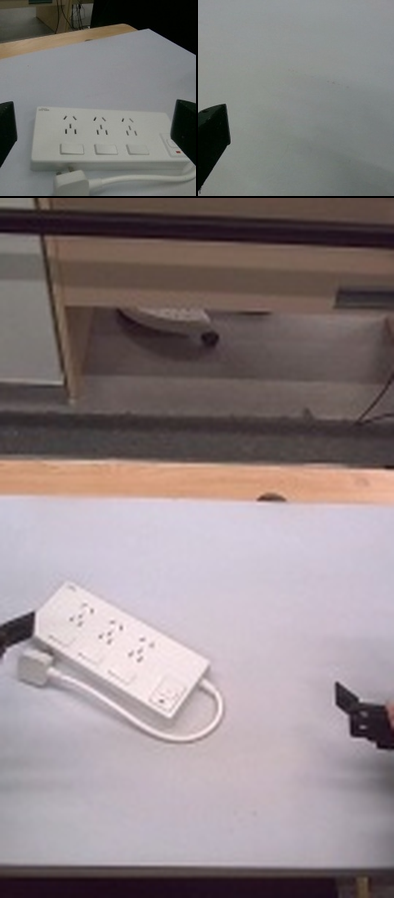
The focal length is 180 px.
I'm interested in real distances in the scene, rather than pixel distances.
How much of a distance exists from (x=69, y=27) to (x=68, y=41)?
4.433 feet

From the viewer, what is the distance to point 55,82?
33.5 centimetres

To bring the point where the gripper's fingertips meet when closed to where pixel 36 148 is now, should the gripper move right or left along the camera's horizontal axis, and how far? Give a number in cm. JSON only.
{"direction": "left", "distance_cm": 6.9}

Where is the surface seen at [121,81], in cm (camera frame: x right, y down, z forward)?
(5.0, -3.6, 39.0)

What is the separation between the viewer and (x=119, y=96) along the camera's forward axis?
0.35 m

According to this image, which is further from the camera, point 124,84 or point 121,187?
point 124,84

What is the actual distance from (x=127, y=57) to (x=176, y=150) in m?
0.28

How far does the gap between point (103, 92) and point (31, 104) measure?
0.14 metres

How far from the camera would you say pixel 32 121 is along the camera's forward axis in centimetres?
25.8

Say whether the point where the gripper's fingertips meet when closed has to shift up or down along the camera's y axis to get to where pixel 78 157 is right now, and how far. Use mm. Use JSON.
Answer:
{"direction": "down", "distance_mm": 64}

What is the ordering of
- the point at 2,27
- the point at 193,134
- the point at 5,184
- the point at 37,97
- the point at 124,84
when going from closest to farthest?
the point at 193,134, the point at 5,184, the point at 37,97, the point at 124,84, the point at 2,27

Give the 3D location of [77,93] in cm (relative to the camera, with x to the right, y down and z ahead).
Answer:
(-4.0, -0.8, 32.8)

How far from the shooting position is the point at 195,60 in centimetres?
54.9

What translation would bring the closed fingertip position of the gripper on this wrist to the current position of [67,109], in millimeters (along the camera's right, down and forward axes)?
(-41, 10, 147)

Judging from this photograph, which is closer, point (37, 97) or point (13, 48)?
point (37, 97)

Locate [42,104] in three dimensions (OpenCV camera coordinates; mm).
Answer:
(-93, 10, 288)

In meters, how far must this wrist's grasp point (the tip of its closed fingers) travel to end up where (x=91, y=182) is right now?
0.12

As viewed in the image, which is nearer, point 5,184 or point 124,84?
point 5,184

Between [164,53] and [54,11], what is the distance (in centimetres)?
150.0

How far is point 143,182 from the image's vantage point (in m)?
0.24

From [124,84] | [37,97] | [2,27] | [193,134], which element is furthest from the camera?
[2,27]

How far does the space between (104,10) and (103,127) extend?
135.7 cm

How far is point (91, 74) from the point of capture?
380 mm

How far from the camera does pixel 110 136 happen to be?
0.25 m

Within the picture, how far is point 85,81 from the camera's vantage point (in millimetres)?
360

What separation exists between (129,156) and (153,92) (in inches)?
7.48

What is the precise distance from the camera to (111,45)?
50.4 cm
